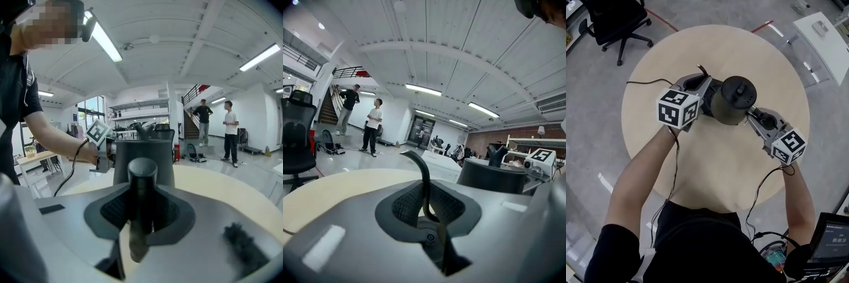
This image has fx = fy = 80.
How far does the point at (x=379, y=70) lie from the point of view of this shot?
2.37 meters
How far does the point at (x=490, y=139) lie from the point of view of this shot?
4.01 meters
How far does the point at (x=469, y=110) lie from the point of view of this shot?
3.68 meters
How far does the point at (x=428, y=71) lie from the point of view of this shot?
2.07 meters
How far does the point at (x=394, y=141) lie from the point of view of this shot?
4.61 meters
